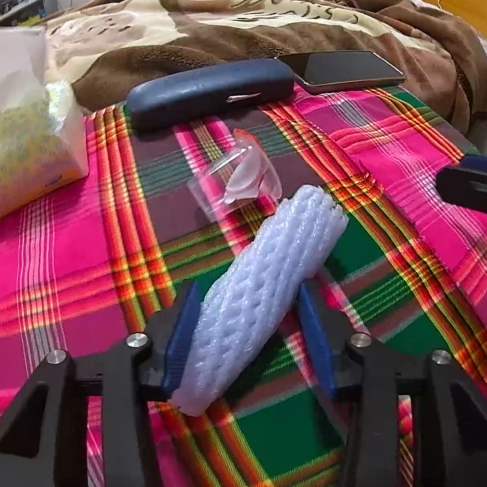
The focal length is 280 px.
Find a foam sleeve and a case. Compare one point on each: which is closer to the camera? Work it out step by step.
Foam sleeve: pixel (267, 286), depth: about 11.1 cm
Case: pixel (208, 92), depth: about 20.6 cm
Compare the depths: 11.1 < 20.6
Closer: foam sleeve
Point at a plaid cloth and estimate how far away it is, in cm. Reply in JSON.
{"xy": [49, 259], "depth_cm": 14.0}
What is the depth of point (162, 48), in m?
0.344
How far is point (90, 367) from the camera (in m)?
0.067
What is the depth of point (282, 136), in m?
0.208
